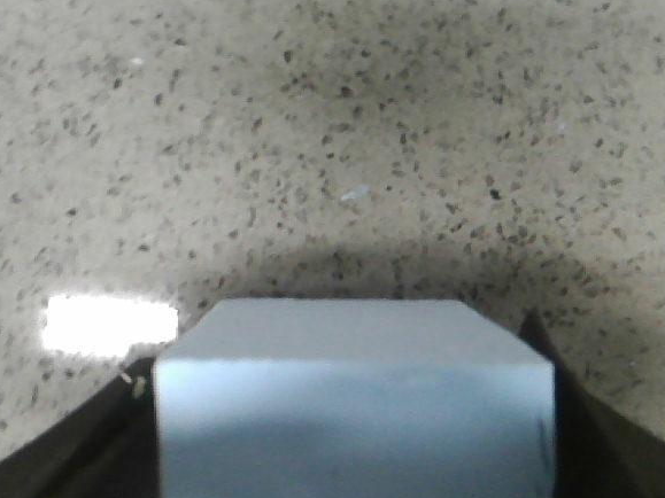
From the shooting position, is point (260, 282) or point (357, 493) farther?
point (260, 282)

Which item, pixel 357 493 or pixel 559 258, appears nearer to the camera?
pixel 357 493

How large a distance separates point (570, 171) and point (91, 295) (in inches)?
4.77

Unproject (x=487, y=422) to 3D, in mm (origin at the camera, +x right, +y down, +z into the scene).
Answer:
(22, 25, 83)

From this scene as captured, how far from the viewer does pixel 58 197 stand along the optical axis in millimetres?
136

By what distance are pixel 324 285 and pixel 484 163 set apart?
49 mm

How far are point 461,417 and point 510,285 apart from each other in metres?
0.067

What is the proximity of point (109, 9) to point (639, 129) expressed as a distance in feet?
0.430

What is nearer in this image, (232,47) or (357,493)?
(357,493)

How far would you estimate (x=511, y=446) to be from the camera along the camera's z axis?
3.28 inches

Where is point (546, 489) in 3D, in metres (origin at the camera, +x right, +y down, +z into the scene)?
(0.031, 0.035, 0.085)

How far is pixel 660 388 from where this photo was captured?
0.145 metres

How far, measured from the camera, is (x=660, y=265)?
5.64 inches

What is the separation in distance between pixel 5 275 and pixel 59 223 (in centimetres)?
1.8

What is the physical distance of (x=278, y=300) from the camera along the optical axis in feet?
0.430

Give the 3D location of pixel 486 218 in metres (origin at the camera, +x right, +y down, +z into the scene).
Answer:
(0.038, -0.008, 0.141)

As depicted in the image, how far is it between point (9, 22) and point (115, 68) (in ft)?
0.088

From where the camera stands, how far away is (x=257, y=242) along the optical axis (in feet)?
0.455

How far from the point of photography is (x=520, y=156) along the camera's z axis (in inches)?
5.51

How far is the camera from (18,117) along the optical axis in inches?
5.30

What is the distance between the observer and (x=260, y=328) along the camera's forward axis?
101 millimetres
